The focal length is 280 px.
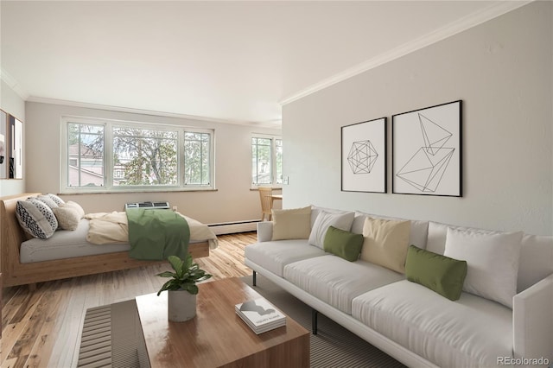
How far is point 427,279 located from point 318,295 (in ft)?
2.51

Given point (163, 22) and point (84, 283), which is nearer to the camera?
point (163, 22)

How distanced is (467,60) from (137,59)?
3107mm

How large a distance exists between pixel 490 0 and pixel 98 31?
3.09m

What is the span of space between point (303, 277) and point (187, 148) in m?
4.32

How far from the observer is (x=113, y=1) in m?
2.02

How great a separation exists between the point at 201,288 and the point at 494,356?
1760mm

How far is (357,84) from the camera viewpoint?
10.8 feet

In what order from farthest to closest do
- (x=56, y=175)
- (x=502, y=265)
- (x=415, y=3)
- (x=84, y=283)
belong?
(x=56, y=175)
(x=84, y=283)
(x=415, y=3)
(x=502, y=265)

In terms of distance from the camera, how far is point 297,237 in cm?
322

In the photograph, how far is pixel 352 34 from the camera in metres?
2.47

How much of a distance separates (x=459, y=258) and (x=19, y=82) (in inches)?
204

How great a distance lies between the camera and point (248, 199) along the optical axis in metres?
6.33

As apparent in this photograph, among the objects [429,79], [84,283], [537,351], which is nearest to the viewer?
[537,351]

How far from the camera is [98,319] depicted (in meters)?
2.37

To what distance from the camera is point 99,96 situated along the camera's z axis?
167 inches

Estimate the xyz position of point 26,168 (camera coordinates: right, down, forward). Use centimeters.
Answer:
(-386, -25, 432)

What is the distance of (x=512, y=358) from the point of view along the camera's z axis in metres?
1.22

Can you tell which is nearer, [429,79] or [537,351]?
[537,351]

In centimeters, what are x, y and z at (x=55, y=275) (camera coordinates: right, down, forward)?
(-234, 97, 297)

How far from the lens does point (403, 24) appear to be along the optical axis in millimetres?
2338

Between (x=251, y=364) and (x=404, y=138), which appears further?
(x=404, y=138)

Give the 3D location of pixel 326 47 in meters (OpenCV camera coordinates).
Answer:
(0.48, -1.33, 2.73)
